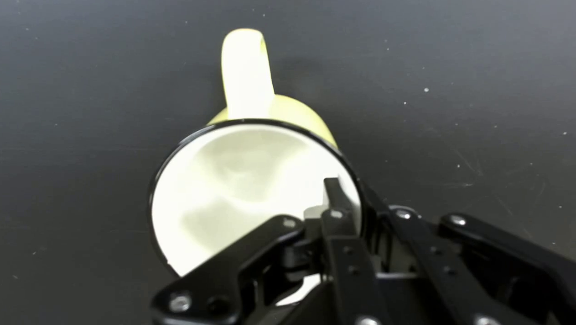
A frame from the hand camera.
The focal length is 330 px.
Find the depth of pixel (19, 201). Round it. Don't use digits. Twenty-four centimetres
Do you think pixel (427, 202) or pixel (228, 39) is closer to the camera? Pixel (228, 39)
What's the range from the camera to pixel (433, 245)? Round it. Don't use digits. Ten centimetres
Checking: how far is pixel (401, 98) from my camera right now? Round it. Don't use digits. Twenty-one centimetres
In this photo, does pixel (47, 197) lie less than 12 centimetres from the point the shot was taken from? No
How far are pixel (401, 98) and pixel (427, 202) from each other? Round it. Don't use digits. Eight centimetres
